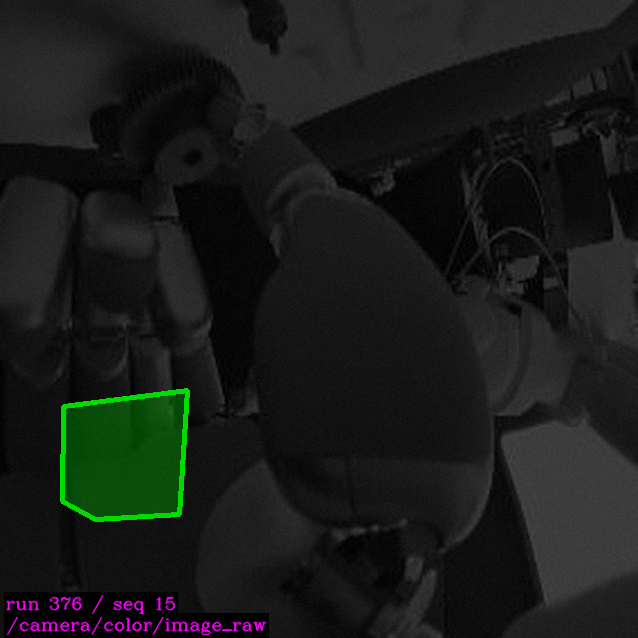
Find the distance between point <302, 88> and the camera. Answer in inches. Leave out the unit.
6.8
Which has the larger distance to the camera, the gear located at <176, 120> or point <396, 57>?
point <396, 57>
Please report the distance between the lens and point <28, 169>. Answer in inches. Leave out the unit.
4.6
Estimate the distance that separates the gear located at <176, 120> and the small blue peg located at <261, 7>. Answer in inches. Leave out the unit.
2.0
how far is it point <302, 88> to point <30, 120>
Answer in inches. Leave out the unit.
6.4
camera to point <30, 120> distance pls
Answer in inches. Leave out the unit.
3.2
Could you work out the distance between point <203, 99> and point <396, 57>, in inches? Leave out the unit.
4.8
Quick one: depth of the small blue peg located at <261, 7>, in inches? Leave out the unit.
2.9
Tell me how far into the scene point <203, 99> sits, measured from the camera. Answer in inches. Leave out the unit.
4.1
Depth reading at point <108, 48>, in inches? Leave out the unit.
2.8
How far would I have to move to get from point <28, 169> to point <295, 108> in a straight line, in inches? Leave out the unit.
7.8
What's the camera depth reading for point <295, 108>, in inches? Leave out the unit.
8.1
